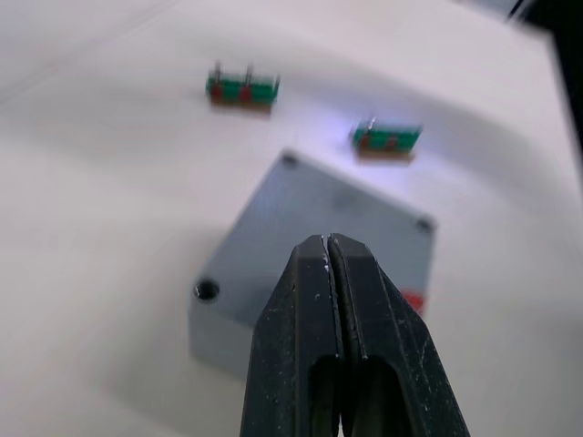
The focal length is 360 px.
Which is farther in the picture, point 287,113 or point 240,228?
point 287,113

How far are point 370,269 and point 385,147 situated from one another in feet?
0.66

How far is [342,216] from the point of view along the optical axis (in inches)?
5.79

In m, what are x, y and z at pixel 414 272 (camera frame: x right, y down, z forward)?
(0.048, 0.022, 0.140)

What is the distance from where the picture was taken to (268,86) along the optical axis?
251 millimetres

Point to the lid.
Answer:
(319, 228)

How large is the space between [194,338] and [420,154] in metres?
0.22

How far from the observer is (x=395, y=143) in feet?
0.84

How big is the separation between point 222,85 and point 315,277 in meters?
0.21

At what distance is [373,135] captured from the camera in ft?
0.82

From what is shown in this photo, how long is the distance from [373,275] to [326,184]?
0.290ft

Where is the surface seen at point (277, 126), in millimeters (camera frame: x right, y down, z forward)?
(-11, -65, 254)

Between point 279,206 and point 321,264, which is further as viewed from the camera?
point 279,206

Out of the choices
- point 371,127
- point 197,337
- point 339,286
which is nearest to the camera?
point 339,286

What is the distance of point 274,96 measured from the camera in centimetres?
26.7

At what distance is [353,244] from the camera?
82mm

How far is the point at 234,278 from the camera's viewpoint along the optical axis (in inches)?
4.62

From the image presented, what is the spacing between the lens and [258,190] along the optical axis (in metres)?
0.14
